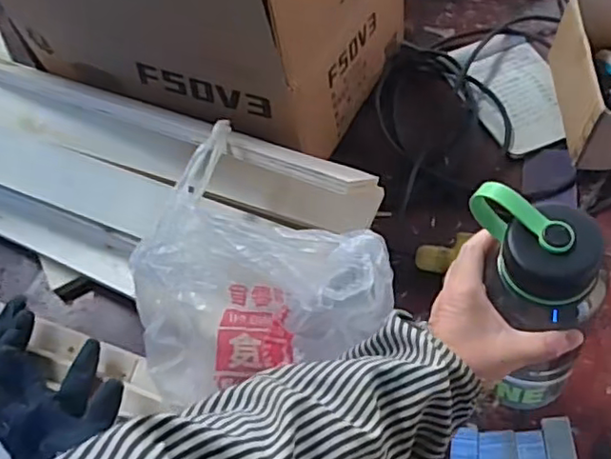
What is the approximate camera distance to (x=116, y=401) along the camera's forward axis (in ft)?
2.05

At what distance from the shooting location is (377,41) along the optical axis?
812mm

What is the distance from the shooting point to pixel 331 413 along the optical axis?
1.218 feet

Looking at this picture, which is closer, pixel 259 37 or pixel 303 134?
pixel 259 37

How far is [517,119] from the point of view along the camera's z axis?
0.82 meters

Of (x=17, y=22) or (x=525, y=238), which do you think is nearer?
(x=525, y=238)

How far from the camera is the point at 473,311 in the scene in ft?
1.43

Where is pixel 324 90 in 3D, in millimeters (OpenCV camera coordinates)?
(26, -162, 740)

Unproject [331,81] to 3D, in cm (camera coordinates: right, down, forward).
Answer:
(3.6, -17.4, 74.7)

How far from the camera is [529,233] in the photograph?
1.365 ft

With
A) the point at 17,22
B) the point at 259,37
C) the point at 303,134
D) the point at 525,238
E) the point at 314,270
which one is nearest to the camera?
the point at 525,238

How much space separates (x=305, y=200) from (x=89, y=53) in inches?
12.67

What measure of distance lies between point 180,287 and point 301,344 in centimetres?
12.1

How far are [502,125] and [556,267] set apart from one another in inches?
17.80

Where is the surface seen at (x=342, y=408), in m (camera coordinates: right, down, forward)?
(0.024, 0.109, 0.375)

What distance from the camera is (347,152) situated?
0.81 m

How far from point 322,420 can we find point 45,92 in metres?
0.61

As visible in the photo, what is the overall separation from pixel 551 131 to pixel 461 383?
505mm

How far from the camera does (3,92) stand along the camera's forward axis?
2.667 feet

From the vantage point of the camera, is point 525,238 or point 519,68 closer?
point 525,238

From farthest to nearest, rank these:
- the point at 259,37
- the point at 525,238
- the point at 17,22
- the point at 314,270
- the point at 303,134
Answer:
the point at 17,22
the point at 303,134
the point at 259,37
the point at 314,270
the point at 525,238

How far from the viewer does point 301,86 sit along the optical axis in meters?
0.70

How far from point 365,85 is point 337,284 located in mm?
363
